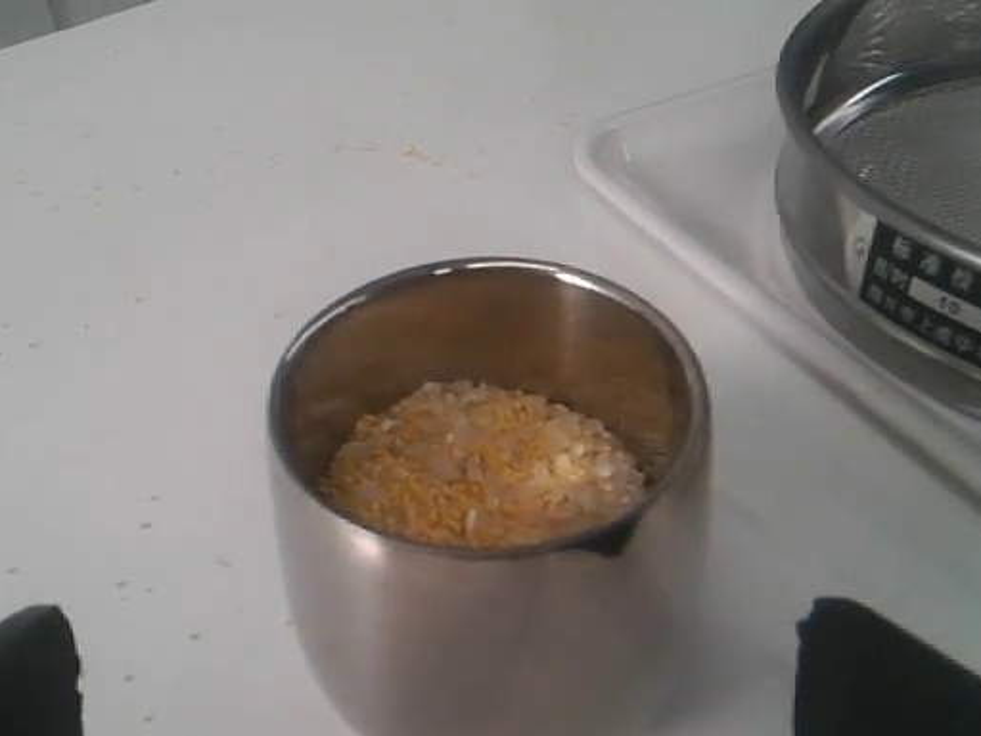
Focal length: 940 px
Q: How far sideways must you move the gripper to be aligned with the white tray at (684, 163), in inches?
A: right: 3.5 inches
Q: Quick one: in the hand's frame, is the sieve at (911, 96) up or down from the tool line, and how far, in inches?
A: up: 2.4 inches
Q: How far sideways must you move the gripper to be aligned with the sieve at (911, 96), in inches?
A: right: 6.7 inches
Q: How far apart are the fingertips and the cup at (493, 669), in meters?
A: about 0.026 meters
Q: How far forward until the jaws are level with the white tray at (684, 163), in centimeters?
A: about 23.8 centimeters
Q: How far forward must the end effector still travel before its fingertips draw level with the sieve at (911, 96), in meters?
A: about 0.252 meters
